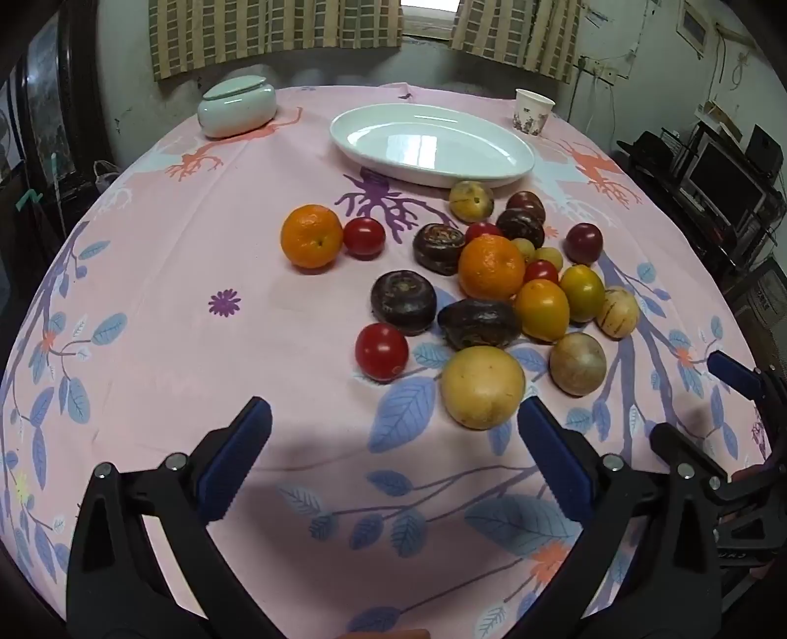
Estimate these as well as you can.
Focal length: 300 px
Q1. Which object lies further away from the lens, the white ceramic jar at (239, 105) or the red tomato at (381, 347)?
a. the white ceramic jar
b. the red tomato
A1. a. the white ceramic jar

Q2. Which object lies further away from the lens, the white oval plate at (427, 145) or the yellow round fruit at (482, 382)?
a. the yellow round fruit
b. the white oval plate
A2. b. the white oval plate

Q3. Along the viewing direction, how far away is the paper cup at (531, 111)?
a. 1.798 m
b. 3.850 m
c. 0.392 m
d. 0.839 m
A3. c. 0.392 m

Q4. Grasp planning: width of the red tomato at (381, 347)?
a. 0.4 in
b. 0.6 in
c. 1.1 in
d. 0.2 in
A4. c. 1.1 in

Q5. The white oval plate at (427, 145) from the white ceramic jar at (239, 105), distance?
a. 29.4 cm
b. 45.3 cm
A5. a. 29.4 cm

